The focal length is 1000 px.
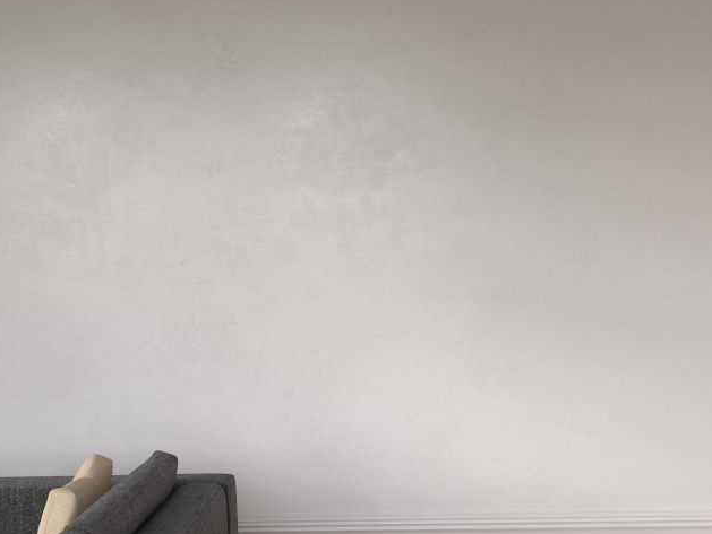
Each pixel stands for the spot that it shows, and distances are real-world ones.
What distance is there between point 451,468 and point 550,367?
0.68 m

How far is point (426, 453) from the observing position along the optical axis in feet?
16.0

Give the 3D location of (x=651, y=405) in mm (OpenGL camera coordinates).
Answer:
(1385, -653, -4842)

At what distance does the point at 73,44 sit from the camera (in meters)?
4.91

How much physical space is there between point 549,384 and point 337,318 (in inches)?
41.4

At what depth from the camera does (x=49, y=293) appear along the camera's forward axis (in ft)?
16.1

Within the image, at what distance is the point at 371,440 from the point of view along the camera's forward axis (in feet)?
16.0

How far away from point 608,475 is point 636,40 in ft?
6.76

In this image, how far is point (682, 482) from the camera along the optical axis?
4842 mm

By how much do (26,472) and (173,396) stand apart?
847 mm

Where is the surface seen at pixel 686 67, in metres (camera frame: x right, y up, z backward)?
(1.54, 0.94, -4.83)

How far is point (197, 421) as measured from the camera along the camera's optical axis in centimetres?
490

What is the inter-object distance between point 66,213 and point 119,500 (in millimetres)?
2271

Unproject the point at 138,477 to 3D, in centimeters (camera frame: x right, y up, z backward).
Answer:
(-72, -70, -330)

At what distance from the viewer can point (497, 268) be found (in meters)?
4.86

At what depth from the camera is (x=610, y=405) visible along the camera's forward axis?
191 inches

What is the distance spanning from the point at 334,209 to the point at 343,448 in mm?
1161

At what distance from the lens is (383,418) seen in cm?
488
